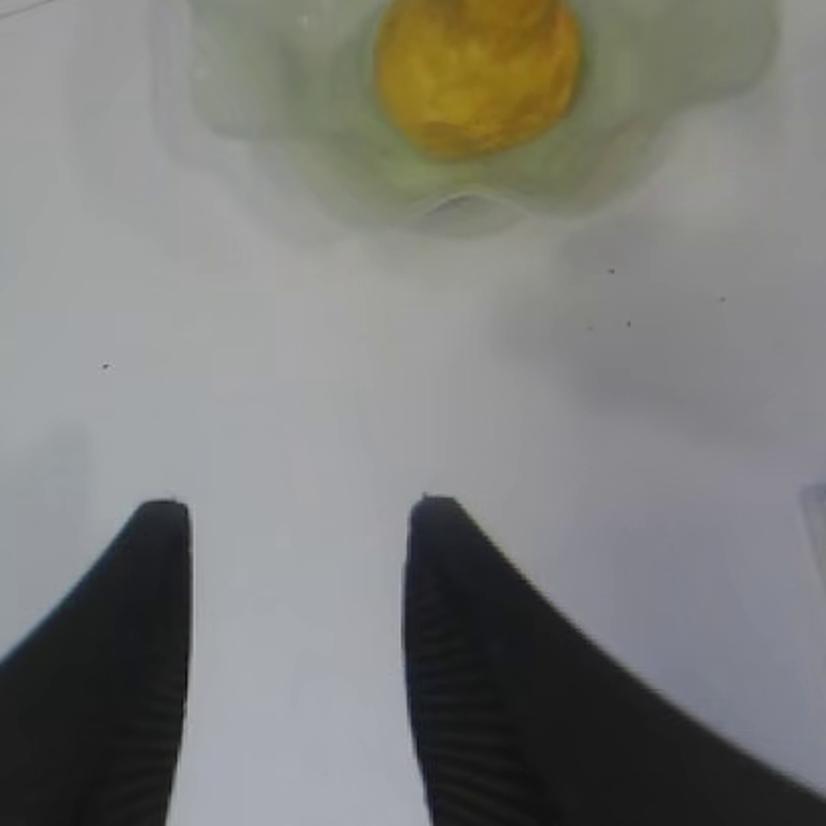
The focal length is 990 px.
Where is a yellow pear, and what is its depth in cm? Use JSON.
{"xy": [480, 45], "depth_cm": 33.7}
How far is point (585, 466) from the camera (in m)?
0.339
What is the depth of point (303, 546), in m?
0.347
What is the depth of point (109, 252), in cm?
41.0
